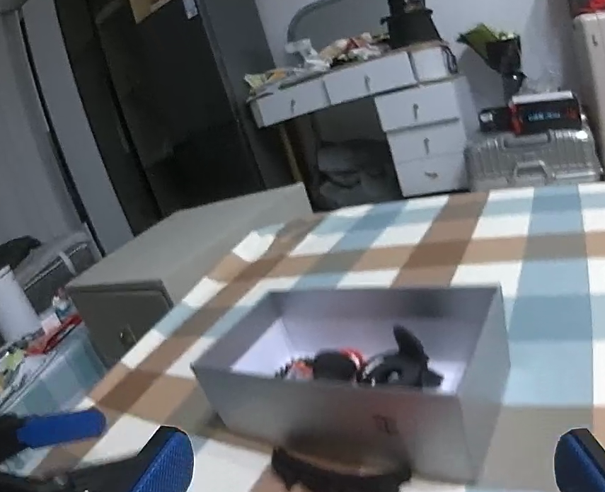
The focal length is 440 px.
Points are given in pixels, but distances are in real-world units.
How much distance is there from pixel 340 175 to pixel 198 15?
1.114 meters

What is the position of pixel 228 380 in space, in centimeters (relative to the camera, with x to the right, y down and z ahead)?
(-4.7, 8.1, 25.7)

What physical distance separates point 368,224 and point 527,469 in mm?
465

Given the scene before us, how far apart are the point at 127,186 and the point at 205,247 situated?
2.479 metres

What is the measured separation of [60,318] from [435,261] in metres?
1.055

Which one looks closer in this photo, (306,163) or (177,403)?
(177,403)

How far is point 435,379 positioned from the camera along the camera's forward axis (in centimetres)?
26.0

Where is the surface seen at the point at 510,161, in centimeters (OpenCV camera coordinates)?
(69.8, -30.8, 136.0)

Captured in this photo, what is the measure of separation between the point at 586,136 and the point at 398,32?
34.71 inches

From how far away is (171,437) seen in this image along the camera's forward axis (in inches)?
3.93

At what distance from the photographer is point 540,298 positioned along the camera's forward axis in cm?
31.1

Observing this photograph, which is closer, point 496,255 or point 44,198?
point 496,255

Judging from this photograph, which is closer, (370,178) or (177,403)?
(177,403)

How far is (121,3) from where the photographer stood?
2193 mm

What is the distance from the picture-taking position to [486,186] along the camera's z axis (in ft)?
4.726

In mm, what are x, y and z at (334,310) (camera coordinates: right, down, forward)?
(23, 47, 315)

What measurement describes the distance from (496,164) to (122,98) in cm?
222.4

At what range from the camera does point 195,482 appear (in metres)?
0.259

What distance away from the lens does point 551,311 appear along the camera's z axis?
29.1cm

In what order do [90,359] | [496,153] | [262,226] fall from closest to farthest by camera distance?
[262,226]
[90,359]
[496,153]

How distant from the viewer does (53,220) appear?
306.6cm

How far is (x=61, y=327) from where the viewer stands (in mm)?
1008

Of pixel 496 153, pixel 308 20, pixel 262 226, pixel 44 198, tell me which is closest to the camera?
pixel 262 226
